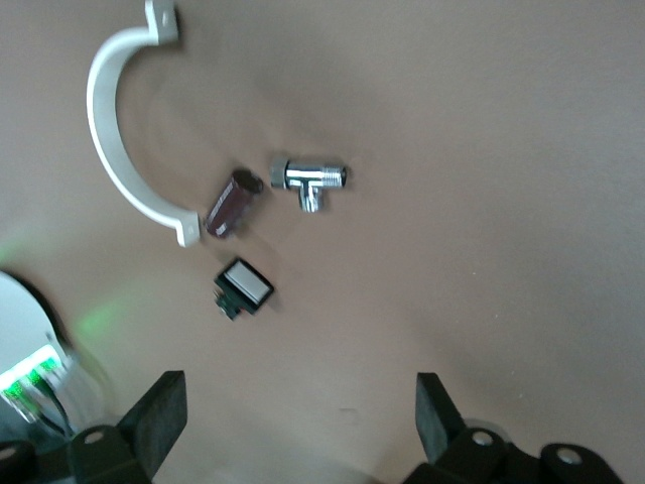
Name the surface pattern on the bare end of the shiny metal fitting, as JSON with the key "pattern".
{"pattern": "screw threads"}
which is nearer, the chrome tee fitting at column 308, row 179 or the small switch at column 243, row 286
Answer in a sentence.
The chrome tee fitting is closest.
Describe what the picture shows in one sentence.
A white curved handle-like piece, a dark cylinder, a chrome tee fitting and a small black switch-like part with a grey top lie on a plain beige surface, with black gripper fingers at the bottom and a green-lit device at the left edge.
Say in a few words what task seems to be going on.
Probably picking up small parts
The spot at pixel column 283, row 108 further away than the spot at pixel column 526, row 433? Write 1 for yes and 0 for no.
0
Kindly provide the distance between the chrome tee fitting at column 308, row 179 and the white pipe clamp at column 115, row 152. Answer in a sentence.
My estimate is 7.9 inches.
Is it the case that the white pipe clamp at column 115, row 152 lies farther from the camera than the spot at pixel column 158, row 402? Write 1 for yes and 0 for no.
1
